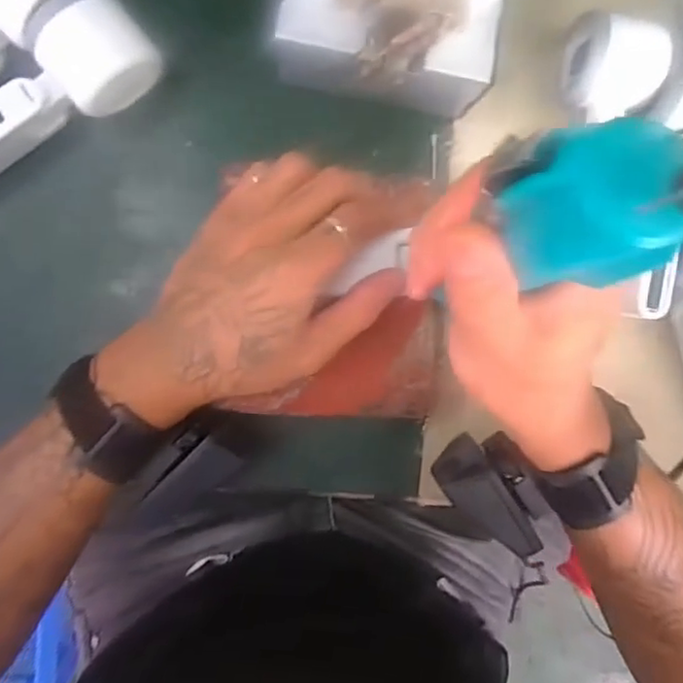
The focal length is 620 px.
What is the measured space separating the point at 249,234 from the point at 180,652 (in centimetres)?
34.9

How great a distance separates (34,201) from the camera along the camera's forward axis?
41.6 cm

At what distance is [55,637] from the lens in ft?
2.333

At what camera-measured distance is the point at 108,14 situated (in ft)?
1.098

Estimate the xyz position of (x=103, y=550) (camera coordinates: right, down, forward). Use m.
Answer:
(-0.192, 0.163, 0.543)

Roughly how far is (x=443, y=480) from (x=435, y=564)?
24.9 centimetres

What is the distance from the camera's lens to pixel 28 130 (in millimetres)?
351

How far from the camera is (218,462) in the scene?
354 millimetres

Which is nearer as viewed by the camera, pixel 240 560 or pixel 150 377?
pixel 150 377

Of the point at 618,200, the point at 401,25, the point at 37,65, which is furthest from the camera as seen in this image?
the point at 37,65

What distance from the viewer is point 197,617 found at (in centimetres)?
51.5

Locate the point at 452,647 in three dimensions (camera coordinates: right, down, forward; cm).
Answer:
(8.6, 22.5, 50.3)

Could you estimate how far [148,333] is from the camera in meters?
0.328

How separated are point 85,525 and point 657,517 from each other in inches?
11.22

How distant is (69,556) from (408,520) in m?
0.277

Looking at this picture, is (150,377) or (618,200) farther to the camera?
(150,377)

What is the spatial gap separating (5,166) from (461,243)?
308 mm

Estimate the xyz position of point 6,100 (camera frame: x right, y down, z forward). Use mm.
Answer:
(-182, -134, 335)

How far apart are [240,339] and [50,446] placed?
10.8 cm

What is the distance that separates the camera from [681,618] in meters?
0.310

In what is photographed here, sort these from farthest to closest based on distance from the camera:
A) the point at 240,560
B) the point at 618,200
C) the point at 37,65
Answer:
the point at 240,560
the point at 37,65
the point at 618,200

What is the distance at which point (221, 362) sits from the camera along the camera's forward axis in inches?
12.42
